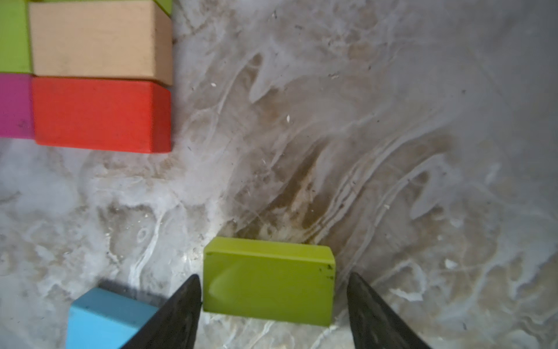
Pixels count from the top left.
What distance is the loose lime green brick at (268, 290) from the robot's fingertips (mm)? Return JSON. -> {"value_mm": 8}
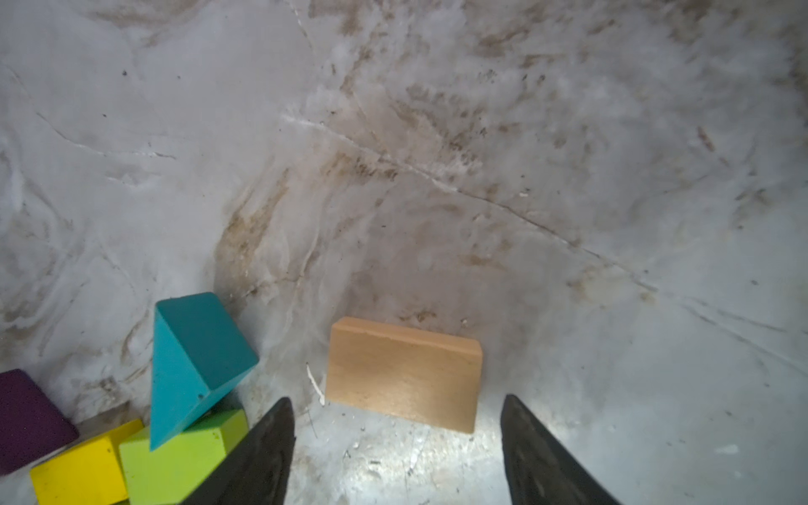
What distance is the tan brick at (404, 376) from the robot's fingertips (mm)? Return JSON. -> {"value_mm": 14}
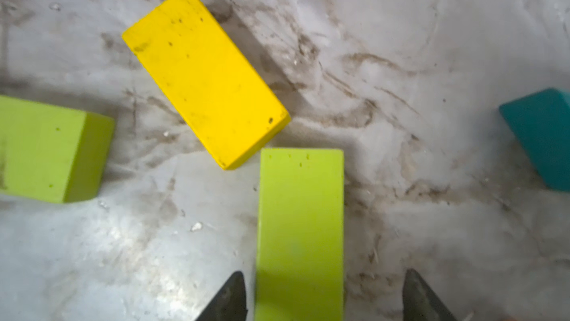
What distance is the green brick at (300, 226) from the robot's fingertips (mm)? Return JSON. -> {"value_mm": 23}
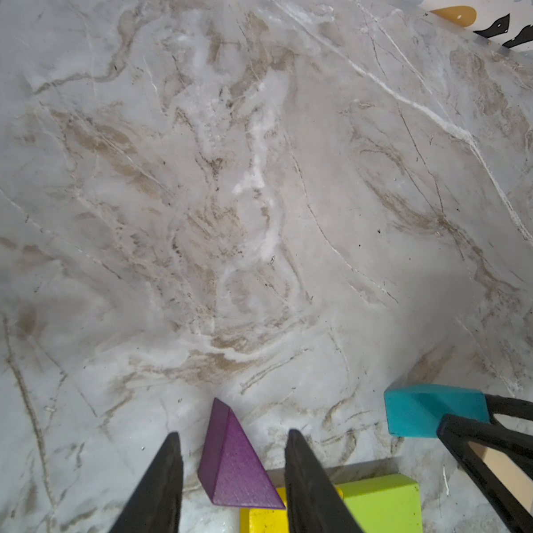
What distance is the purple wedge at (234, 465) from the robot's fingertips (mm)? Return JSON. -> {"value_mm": 62}
